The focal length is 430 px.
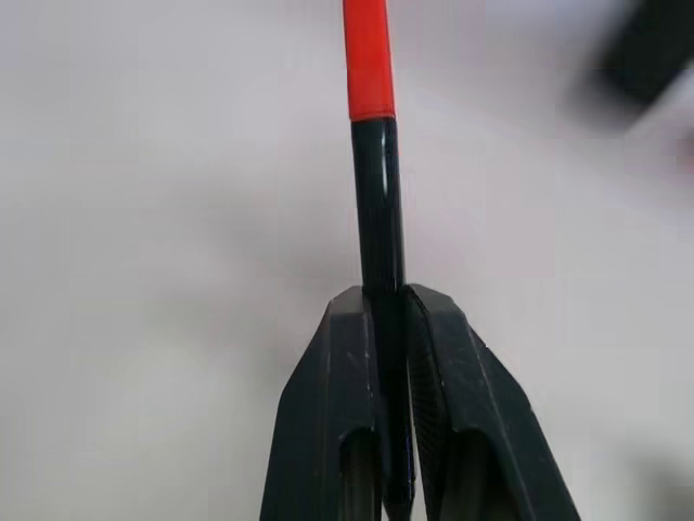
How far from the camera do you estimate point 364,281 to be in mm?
93

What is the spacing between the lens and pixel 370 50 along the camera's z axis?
0.093m

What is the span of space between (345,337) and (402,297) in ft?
0.074

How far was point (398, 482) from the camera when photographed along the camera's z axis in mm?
85

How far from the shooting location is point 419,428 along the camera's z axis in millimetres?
75

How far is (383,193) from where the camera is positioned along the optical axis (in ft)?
0.301

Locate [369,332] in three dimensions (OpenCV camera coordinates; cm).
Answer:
(0.4, 1.2, 7.4)

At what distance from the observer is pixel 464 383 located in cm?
6.3

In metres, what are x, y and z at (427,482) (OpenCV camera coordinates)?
(0.013, 0.036, 0.069)

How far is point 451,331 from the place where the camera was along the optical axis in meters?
0.072

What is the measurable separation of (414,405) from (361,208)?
42mm

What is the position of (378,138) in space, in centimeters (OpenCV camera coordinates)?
(0.7, -2.7, 9.2)

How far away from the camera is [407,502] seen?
0.283 feet

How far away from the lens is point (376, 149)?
9.2cm
